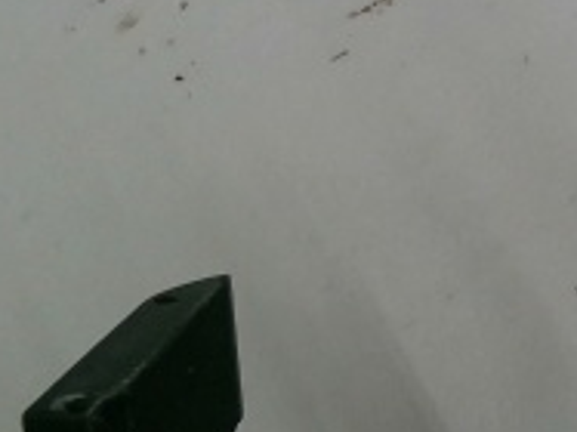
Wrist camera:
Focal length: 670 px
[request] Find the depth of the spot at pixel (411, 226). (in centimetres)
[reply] 15.8 cm.
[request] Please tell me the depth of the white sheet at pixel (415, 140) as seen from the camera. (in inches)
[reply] 6.5 in.
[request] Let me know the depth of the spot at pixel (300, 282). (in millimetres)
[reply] 159 mm.
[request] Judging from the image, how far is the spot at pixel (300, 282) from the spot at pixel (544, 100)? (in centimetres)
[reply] 7.5 cm.
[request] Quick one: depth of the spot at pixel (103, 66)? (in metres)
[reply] 0.188 m.
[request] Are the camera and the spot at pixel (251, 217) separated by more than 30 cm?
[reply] No.
